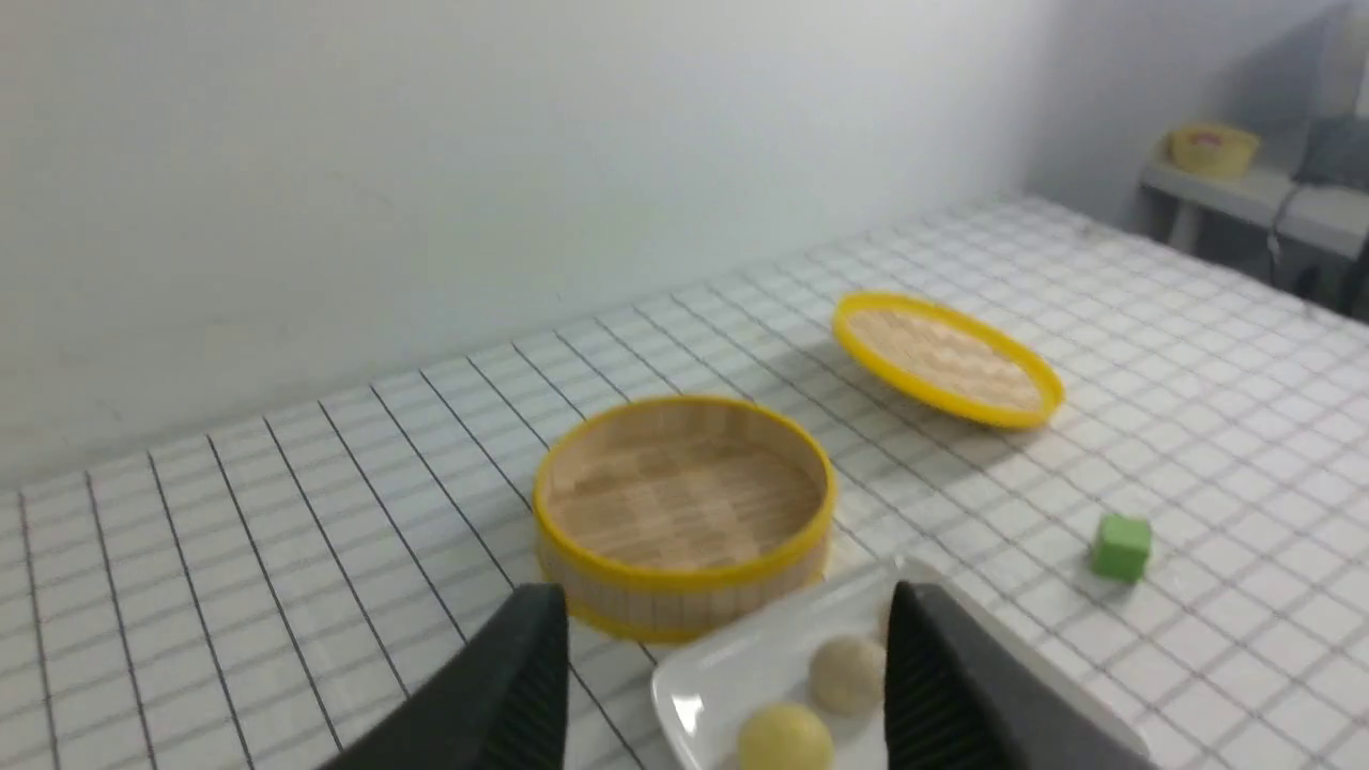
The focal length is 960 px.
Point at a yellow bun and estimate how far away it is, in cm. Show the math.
Pixel: (796, 736)
Edges: (739, 736), (830, 736)
Span in the image = 830 - 739 = 91 px
Physical span ~ 5.3 cm
Distance = focal length * physical span / span in the image = 960 * 5.3 / 91 = 55.9 cm
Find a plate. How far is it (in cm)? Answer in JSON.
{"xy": [739, 672], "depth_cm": 63.3}
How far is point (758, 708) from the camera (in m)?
0.613
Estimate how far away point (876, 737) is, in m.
0.595
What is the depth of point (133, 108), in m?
0.721
